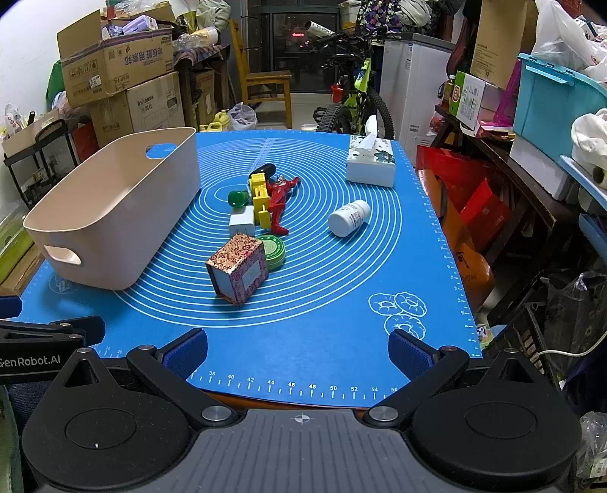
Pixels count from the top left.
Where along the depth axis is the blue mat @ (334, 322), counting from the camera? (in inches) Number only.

11.7

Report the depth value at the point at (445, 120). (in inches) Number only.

42.7

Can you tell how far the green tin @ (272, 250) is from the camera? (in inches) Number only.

13.7

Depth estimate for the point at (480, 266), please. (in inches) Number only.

28.0

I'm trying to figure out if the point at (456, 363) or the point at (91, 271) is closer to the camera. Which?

point at (456, 363)

